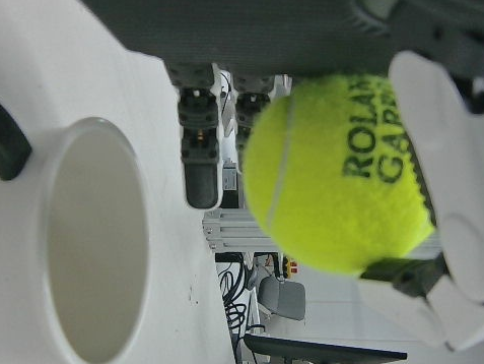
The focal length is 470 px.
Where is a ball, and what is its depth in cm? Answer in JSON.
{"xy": [341, 184], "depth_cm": 11.0}
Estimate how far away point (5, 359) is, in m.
0.159
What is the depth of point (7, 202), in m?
0.142
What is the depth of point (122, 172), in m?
0.215
